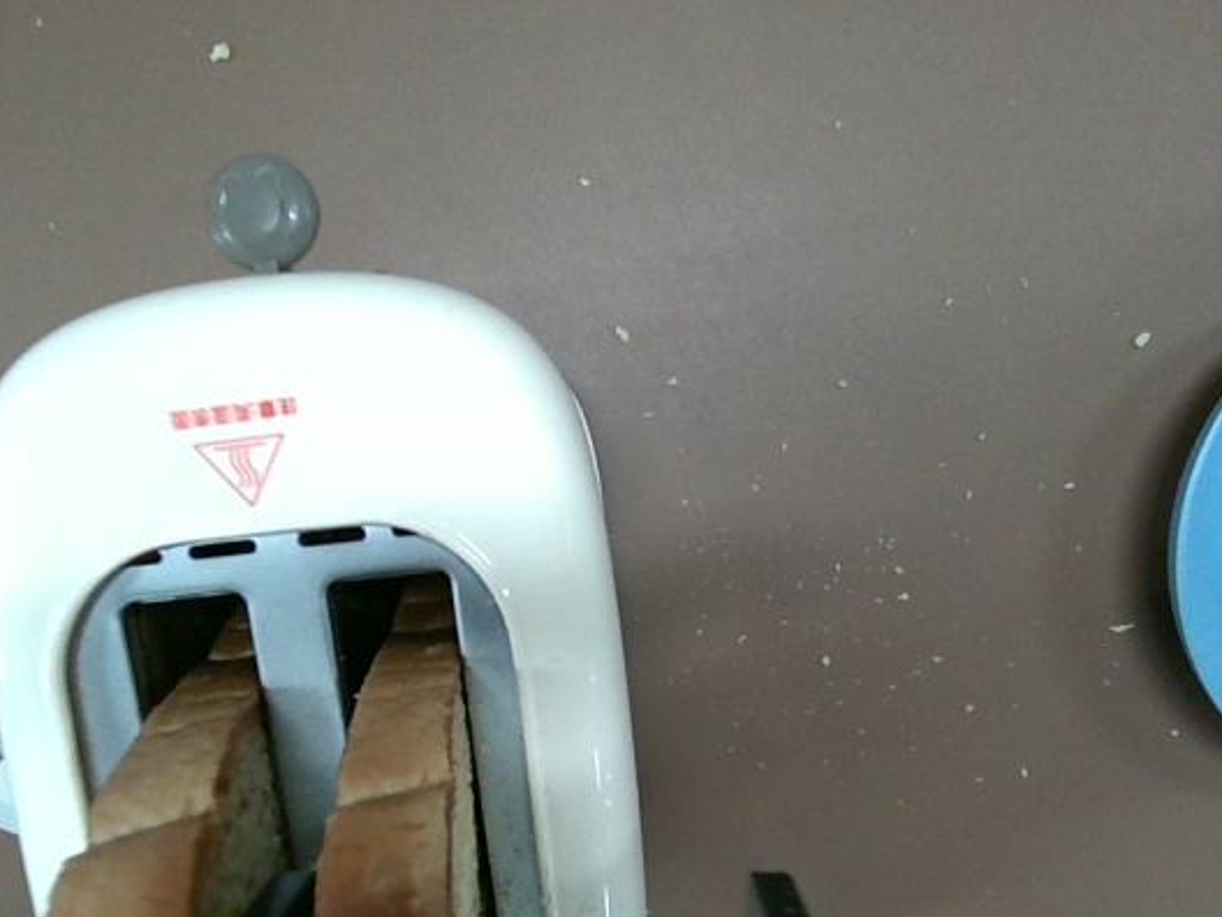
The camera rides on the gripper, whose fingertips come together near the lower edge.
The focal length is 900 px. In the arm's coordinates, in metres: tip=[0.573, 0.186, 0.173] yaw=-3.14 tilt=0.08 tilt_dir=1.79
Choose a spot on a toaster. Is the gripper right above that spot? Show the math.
Toaster: at (538, 603)
Where the gripper would land: (538, 851)
Offset right in the image ~ 0.001 m
Offset up in the image ~ 0.052 m
Image right, in the arm's axes = (cos(yaw), sin(yaw)) = (cos(-3.14), sin(-3.14)) = (-1.000, -0.002)
Image up, in the arm's axes = (-sin(yaw), cos(yaw)) = (0.002, -1.000)
Move = offset right * image right + offset up * image up = 0.001 * (-1.000, -0.002) + 0.052 * (0.002, -1.000) = (-0.001, -0.052) m
New position = tip + move = (0.573, 0.186) + (-0.001, -0.052) = (0.572, 0.134) m
Distance to move = sqrt((-0.001)**2 + (-0.052)**2) = 0.052 m
Lined up (within 0.02 m)? 0.052 >= 0.02, so no
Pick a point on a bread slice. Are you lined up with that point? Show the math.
Bread slice: at (401, 871)
Where the gripper would land: (538, 851)
Offset right in the image ~ -0.017 m
Offset up in the image ~ 0.026 m (measured parallel to the ground, though from here the point appears below the landing spot)
Image right, in the arm's axes = (cos(yaw), sin(yaw)) = (cos(-3.14), sin(-3.14)) = (-1.000, -0.002)
Image up, in the arm's axes = (-sin(yaw), cos(yaw)) = (0.002, -1.000)
Move = offset right * image right + offset up * image up = -0.017 * (-1.000, -0.002) + 0.026 * (0.002, -1.000) = (0.017, -0.026) m
New position = tip + move = (0.573, 0.186) + (0.017, -0.026) = (0.590, 0.160) m
Distance to move = sqrt(0.017**2 + (-0.026)**2) = 0.031 m
Lined up (within 0.02 m)? 0.031 >= 0.02, so no
